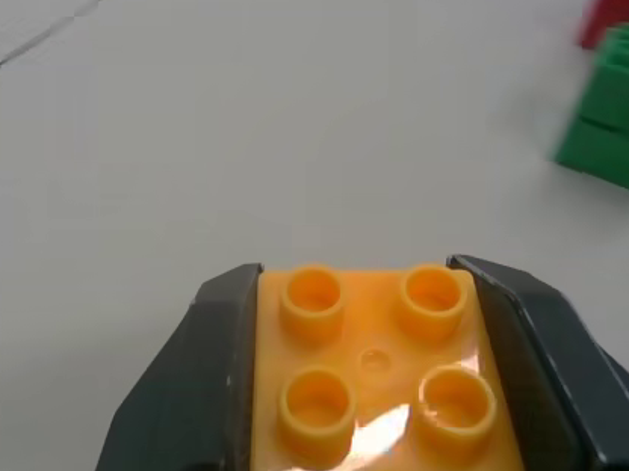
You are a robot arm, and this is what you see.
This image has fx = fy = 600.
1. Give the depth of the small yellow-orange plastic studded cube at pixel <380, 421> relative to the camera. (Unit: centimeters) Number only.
7.3
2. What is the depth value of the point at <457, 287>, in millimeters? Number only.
82
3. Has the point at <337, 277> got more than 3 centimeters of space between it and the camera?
yes
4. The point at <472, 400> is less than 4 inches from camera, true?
yes
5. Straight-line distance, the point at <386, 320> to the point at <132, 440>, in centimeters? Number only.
3.7
